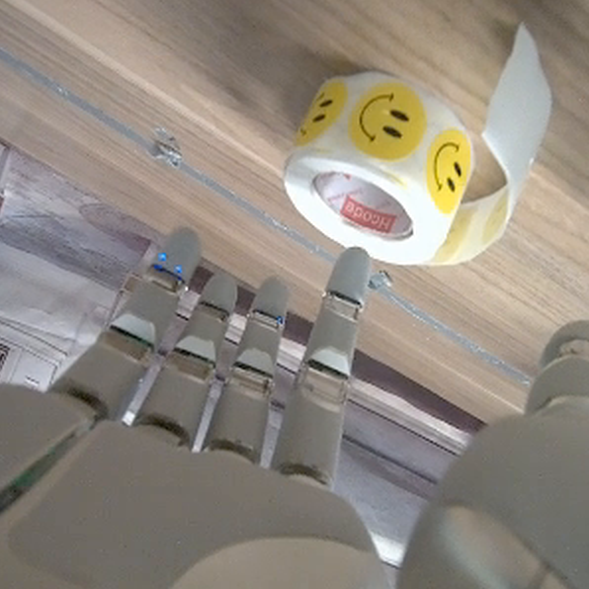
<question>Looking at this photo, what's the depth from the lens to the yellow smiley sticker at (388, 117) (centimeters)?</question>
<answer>13.9 centimeters.</answer>
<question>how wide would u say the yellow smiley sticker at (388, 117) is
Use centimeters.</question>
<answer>2.3 centimeters.</answer>
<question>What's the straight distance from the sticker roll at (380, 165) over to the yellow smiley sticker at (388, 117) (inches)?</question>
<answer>0.6 inches.</answer>
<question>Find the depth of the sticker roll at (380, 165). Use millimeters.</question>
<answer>138 millimeters.</answer>
